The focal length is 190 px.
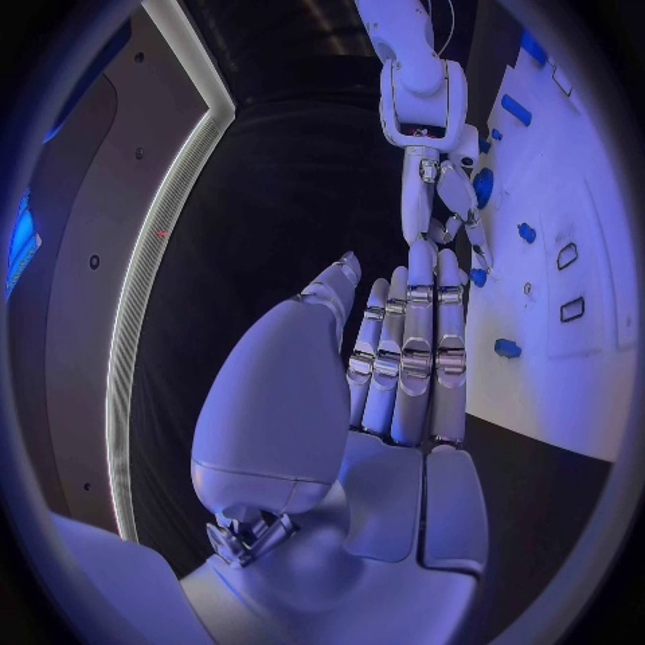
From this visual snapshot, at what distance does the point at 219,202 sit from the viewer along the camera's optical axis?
837 mm

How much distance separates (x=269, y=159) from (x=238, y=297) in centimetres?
59.6

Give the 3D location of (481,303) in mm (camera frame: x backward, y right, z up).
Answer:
(-203, 220, 23)

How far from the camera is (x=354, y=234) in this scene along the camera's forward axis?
60.7 centimetres

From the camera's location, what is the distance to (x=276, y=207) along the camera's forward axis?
71.5 cm

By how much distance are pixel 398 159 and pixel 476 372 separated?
2.387ft

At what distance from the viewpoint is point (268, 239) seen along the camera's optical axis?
27.70 inches

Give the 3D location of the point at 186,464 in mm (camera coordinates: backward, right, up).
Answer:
(-701, -753, -610)

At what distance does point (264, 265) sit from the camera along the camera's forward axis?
2.278 ft

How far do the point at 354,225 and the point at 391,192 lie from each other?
181mm

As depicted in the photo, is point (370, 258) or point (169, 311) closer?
point (370, 258)

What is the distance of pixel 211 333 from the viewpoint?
0.732 meters

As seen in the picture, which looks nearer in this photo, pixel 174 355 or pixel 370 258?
pixel 370 258

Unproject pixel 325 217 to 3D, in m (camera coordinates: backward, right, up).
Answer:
(-0.645, 0.000, 0.318)

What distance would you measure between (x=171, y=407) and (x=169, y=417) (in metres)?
0.052

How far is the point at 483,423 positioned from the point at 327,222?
0.651 meters

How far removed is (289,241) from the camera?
674 millimetres

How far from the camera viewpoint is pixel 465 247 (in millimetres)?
253

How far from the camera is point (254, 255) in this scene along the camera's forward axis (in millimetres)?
714

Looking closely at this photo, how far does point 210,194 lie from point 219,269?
488 millimetres

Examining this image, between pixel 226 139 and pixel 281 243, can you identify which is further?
pixel 226 139
